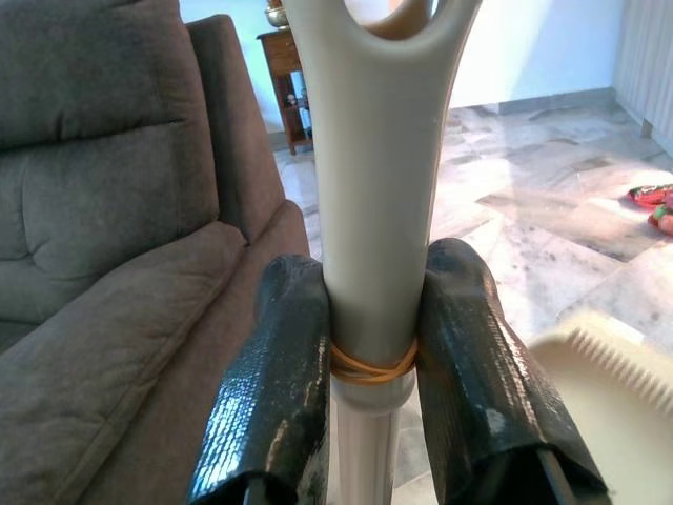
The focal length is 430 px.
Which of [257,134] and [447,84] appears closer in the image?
[447,84]

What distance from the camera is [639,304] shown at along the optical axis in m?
1.059

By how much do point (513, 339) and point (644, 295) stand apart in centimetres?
126.6

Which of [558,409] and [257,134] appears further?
[257,134]

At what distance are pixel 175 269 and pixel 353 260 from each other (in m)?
0.616

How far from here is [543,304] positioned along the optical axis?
113.4 centimetres

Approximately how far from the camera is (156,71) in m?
0.652

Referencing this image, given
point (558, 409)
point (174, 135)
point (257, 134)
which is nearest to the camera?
point (558, 409)

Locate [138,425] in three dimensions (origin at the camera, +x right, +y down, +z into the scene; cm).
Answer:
(-22.8, 19.8, 48.5)

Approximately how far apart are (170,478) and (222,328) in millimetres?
212

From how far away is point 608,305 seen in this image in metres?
1.082

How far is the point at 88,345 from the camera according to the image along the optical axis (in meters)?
0.505

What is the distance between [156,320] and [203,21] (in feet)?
1.854

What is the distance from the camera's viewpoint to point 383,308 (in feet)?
0.266

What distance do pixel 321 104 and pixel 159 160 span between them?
68.4 cm

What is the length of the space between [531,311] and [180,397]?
90.8 centimetres

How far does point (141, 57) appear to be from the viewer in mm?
637

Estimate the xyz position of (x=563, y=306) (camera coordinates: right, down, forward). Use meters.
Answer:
(0.582, 0.144, 1.112)

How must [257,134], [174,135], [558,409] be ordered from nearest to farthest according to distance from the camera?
[558,409]
[174,135]
[257,134]

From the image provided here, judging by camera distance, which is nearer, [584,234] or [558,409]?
[558,409]

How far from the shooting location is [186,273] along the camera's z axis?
64.2 cm

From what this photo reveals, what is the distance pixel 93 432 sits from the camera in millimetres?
432

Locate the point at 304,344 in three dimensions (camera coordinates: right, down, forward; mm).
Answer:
(-6, 15, 68)
